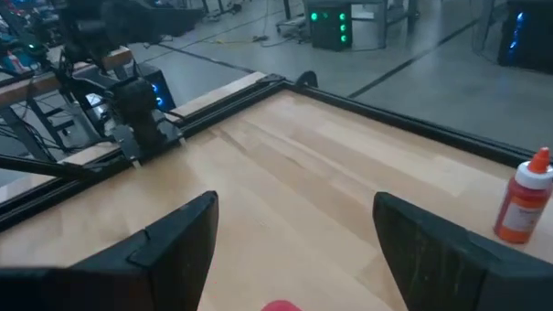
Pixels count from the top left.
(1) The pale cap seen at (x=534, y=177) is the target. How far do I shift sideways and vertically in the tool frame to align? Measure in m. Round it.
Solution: right: 0.24; down: 0.06
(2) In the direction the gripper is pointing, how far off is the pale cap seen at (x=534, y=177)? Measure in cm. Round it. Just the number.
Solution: 16
